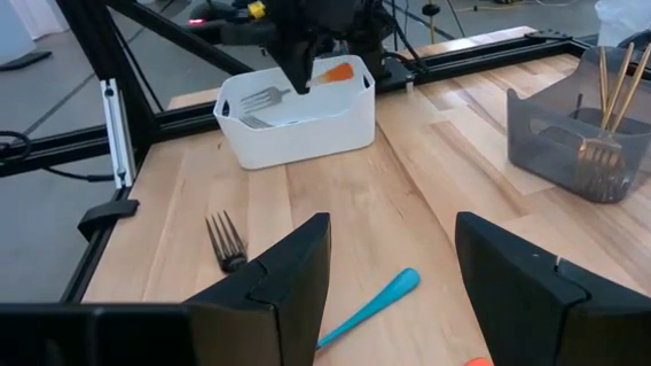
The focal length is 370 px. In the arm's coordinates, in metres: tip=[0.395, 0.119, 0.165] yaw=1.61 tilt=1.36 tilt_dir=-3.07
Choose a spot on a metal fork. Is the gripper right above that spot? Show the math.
Metal fork: pixel (230, 250)
Where the gripper would land: below the image
Gap right in the image ~ -0.162 m
Gap up in the image ~ 0.168 m
Image right, in the arm's axes = (cos(yaw), sin(yaw)) = (cos(1.61), sin(1.61)) = (-0.039, 0.999)
Image up, in the arm's axes = (-sin(yaw), cos(yaw)) = (-0.999, -0.039)
Move = gap right * image right + gap up * image up = -0.162 * (-0.039, 0.999) + 0.168 * (-0.999, -0.039) = (-0.162, -0.168) m
Target = tip + move = (0.395, 0.119) + (-0.162, -0.168) = (0.233, -0.049) m
Length of the move = sqrt((-0.162)**2 + (-0.168)**2) = 0.233 m
Lined up (within 0.02 m)? 0.233 >= 0.02, so no
